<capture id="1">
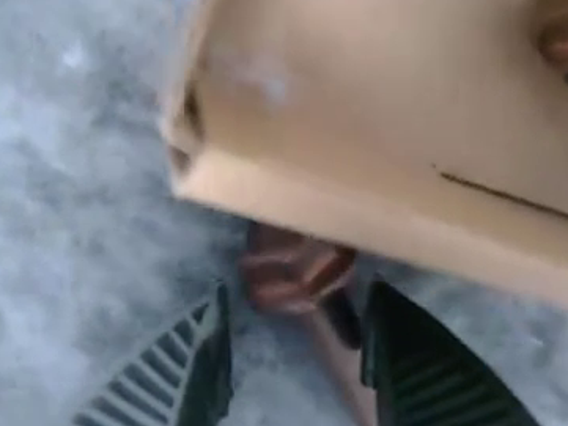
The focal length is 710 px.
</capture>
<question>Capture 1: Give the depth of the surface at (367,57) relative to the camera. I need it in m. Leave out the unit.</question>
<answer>0.123</answer>
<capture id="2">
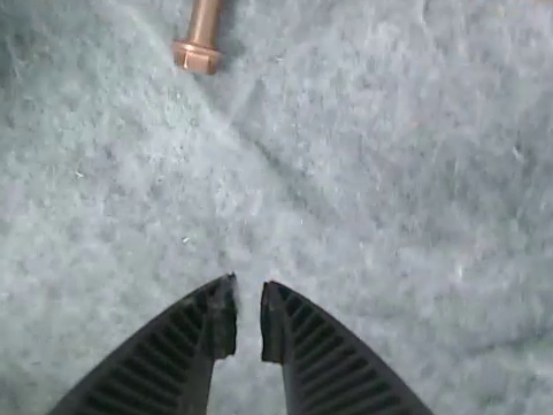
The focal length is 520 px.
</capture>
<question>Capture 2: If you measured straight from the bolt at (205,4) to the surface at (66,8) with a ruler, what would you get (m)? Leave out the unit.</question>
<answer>0.053</answer>
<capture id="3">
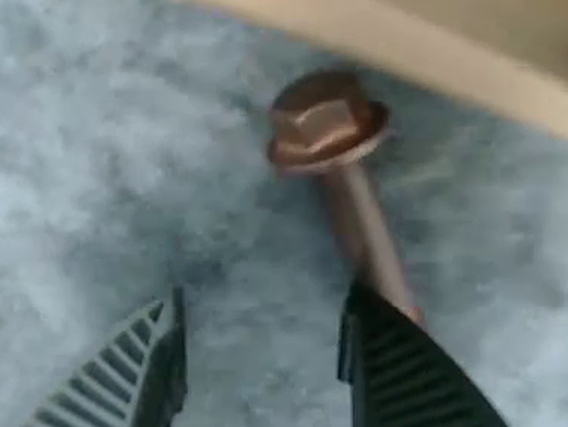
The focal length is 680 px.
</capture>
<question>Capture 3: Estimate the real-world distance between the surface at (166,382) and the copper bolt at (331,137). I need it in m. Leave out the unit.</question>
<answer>0.048</answer>
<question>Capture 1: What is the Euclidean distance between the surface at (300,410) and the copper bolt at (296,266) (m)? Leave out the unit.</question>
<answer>0.037</answer>
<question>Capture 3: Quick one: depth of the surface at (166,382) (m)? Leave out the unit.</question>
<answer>0.107</answer>
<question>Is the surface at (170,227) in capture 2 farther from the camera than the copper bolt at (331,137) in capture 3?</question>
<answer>yes</answer>
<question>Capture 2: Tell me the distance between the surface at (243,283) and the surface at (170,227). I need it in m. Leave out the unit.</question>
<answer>0.039</answer>
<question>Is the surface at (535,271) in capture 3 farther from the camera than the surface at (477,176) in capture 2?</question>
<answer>no</answer>
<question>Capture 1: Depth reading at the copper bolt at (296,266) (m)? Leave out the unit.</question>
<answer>0.117</answer>
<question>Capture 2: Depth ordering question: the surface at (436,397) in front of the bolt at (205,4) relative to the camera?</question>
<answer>no</answer>
